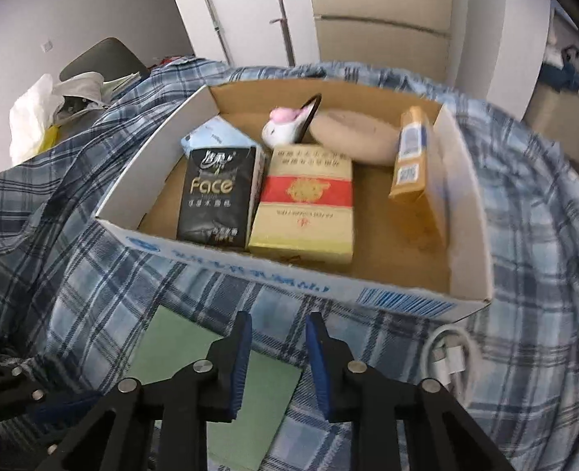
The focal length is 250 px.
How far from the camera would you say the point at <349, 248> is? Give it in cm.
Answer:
~12.6 cm.
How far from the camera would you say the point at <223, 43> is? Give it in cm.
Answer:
~124.6 cm.
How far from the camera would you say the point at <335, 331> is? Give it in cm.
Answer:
~12.9 cm.
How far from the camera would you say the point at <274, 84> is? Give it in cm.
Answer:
~21.2 cm.
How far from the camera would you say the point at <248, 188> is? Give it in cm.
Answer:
~14.2 cm.
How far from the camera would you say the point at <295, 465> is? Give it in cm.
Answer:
~9.0 cm.
